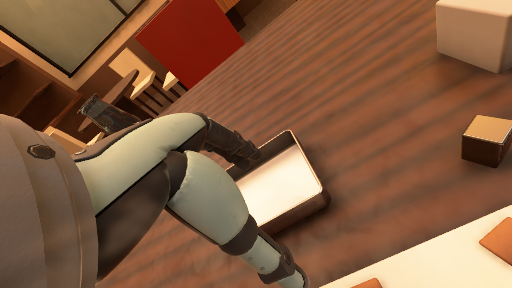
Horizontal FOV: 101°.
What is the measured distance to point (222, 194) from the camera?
7.9cm

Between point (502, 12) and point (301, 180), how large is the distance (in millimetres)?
251

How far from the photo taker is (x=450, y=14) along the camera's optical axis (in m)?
0.235

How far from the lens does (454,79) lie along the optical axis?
25.3 centimetres

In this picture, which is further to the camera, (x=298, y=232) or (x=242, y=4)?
(x=242, y=4)

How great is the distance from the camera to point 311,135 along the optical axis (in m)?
0.331

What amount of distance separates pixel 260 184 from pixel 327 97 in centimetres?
18.3

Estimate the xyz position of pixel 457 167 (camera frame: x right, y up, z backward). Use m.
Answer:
(0.192, -0.022, -0.203)

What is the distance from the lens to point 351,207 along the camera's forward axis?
238mm

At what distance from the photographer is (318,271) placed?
22.0 cm

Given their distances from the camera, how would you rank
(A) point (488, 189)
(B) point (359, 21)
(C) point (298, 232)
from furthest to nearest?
1. (B) point (359, 21)
2. (C) point (298, 232)
3. (A) point (488, 189)

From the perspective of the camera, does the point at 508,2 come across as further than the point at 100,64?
No

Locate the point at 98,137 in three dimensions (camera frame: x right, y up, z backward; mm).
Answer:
(-2128, 88, -2891)

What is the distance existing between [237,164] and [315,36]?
1.443 feet

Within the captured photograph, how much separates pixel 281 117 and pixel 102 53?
4.949m

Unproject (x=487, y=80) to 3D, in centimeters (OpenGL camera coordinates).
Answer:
(25.1, 6.9, -23.2)

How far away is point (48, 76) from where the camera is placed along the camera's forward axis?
3362 millimetres

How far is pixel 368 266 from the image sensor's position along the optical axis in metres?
0.193

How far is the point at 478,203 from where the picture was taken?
181 mm

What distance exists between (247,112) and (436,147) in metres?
0.337

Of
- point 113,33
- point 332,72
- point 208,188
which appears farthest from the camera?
point 113,33

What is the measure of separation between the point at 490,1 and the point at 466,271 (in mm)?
244

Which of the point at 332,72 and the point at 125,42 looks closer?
the point at 332,72
